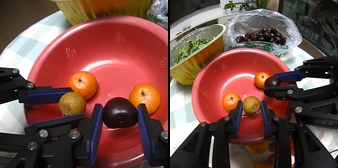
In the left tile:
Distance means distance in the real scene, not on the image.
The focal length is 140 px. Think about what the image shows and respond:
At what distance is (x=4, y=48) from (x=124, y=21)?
1.68 meters

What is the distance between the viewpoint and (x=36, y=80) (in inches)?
7.28

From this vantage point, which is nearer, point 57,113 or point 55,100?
point 55,100

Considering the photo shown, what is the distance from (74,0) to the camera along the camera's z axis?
0.567 ft

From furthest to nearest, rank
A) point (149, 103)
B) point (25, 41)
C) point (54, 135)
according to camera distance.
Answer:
point (25, 41) > point (149, 103) > point (54, 135)

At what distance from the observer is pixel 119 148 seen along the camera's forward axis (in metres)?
0.12

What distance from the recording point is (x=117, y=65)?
0.21 meters

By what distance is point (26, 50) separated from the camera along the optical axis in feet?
1.07

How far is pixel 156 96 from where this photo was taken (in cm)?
14.3

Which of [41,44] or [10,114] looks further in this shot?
[41,44]

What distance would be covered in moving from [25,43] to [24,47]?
0.76 inches

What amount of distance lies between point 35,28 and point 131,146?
1.251 ft

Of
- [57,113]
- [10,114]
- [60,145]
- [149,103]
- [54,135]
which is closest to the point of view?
[60,145]

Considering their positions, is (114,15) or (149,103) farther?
(114,15)

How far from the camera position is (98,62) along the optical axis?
0.22 meters

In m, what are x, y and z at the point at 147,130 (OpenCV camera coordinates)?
(0.039, 0.031, 0.081)

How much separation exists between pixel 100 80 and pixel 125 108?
10.7cm

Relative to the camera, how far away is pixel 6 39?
157.2 cm

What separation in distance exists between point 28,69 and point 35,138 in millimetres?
212

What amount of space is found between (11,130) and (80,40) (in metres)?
0.20

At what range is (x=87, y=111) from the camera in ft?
0.63

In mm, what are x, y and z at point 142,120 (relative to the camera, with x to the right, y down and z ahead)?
(41, 27, 94)

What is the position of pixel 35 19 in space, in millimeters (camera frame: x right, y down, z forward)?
(-617, -744, 1534)
